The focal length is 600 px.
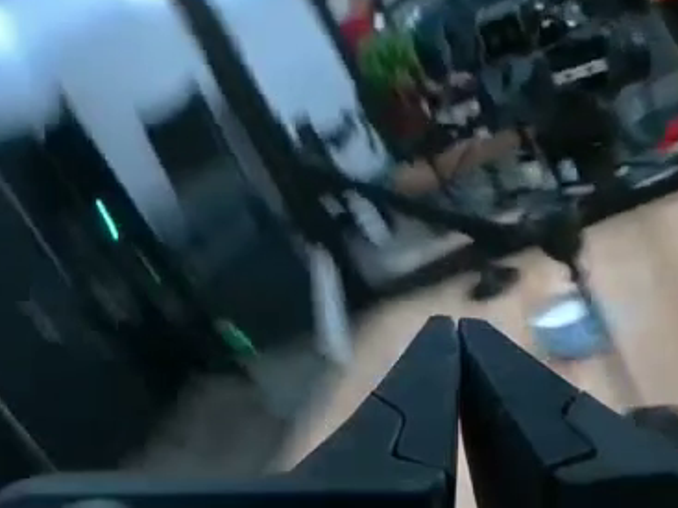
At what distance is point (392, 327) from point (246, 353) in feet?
1.06

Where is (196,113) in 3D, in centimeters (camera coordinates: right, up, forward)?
(-36.9, 37.2, 164.3)

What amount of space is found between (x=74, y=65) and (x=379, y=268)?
1.20m

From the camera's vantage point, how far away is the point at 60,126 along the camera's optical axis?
1.68m

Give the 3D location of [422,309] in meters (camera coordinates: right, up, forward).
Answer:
(0.108, -0.070, 0.761)

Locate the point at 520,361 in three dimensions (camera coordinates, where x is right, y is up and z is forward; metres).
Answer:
(0.026, -0.015, 0.082)

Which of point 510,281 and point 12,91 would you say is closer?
point 510,281

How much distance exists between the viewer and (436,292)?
77.9 centimetres

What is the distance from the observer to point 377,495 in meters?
0.03

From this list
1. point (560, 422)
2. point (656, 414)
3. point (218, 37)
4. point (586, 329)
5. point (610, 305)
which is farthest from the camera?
point (218, 37)

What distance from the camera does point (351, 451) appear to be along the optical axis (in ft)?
0.20

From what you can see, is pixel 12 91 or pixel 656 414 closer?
pixel 656 414

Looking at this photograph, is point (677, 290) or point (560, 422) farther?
point (677, 290)

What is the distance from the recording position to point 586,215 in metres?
0.72

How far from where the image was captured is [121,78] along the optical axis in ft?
5.37

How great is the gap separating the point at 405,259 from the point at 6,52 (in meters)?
1.31

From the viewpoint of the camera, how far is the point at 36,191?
1662mm

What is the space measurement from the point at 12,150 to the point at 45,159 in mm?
76

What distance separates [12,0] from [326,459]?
6.171ft

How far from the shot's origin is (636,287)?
20.71 inches

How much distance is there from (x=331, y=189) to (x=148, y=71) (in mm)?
1026

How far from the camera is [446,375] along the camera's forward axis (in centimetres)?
7.9

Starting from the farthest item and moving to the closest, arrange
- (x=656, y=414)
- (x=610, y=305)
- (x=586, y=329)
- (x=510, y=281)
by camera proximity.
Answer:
(x=510, y=281), (x=610, y=305), (x=586, y=329), (x=656, y=414)
